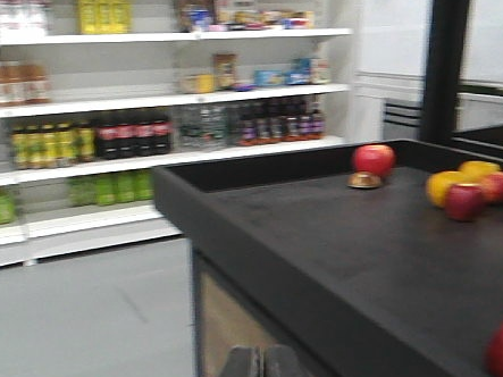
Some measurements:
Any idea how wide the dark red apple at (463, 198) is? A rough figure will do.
0.07 meters
